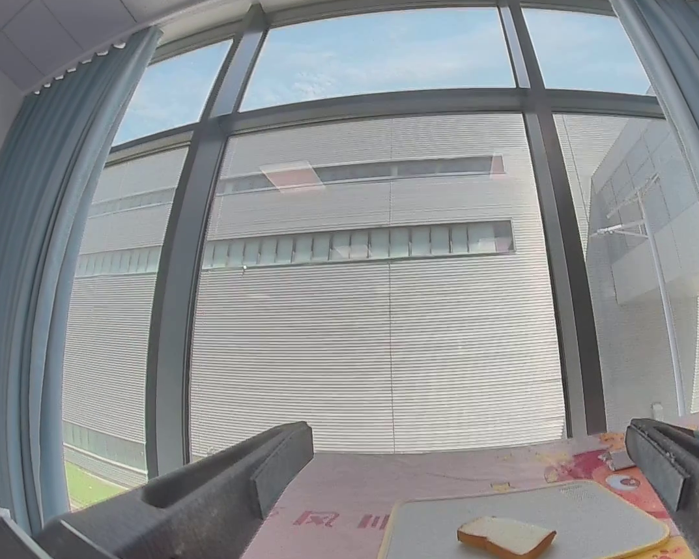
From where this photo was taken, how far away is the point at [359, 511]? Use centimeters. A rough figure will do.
39
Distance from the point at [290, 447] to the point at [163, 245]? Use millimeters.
1461
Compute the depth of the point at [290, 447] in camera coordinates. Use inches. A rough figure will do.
4
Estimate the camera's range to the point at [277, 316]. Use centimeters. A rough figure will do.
128
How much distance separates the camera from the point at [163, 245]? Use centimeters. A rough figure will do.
135
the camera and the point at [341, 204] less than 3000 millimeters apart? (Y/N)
Y
